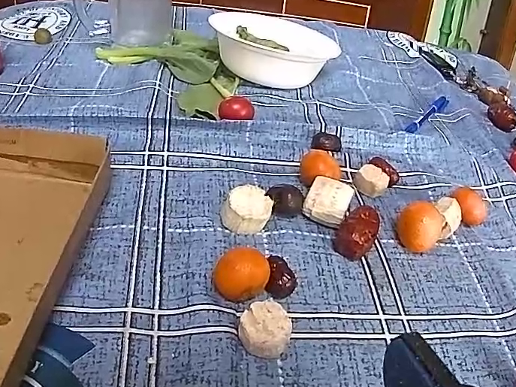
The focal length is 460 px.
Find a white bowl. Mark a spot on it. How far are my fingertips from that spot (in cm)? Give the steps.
Where the fingertips would meet: at (189, 319), depth ≈ 13.1 cm
White bowl: at (261, 65), depth ≈ 45.9 cm
Ahead = object depth − fingertip depth = 45.9 − 13.1 = 32.8 cm
Right of the fingertips ≈ 7.3 cm
Down from the fingertips ≈ -17.4 cm
Total distance = √(ahead² + right² + down²) = √(32.8² + 7.3² + (-17.4)²) = 37.8 cm
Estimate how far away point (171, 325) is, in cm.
25.5
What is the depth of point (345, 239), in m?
0.29
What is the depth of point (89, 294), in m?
0.27
